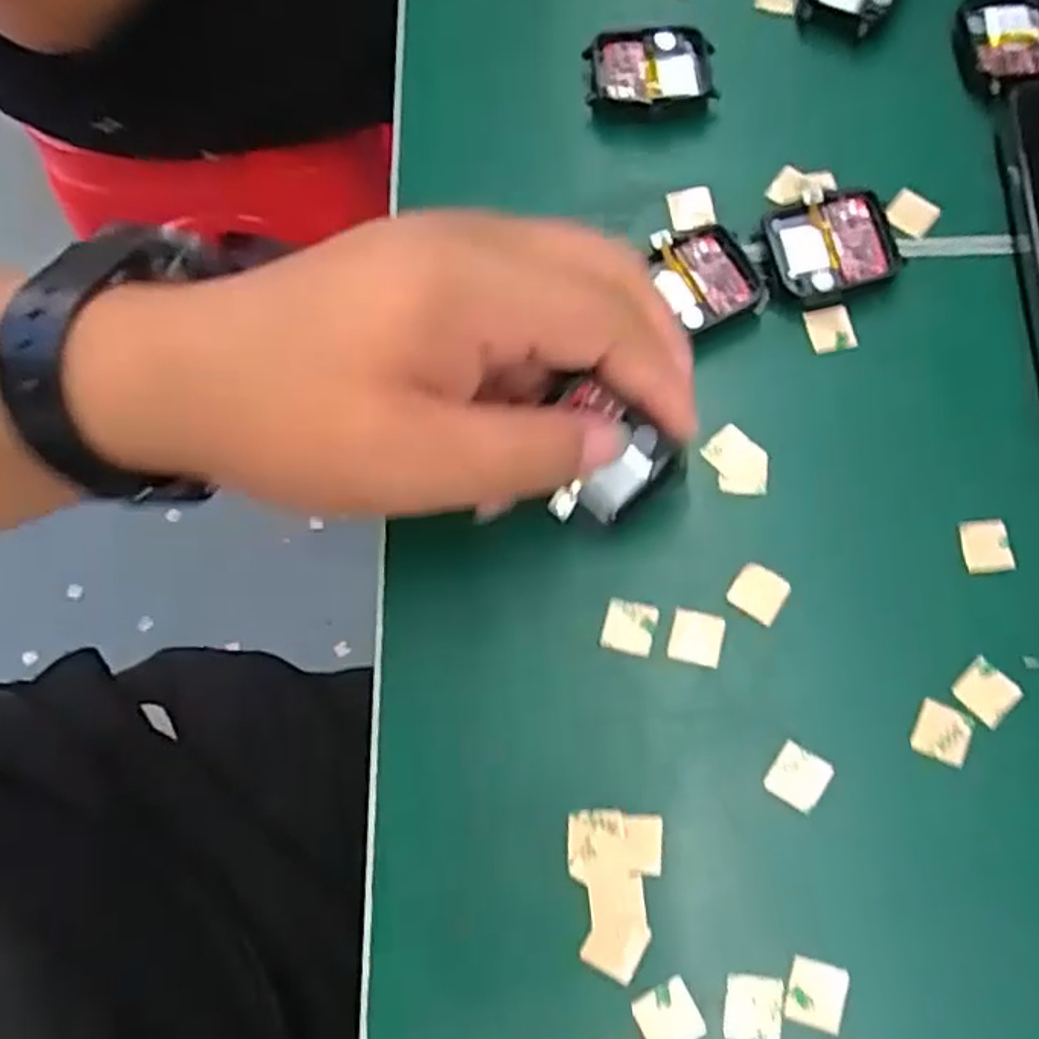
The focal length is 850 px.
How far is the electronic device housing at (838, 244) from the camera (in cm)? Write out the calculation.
Endpoints: (769, 275), (891, 231)
True size ~ 4.6 cm
Apparent size = sqrt((891 - 769)**2 + (275 - 231)**2) = 130 px
Depth = focal length * true size / apparent size = 850 * 4.6 / 130 = 30.1 cm
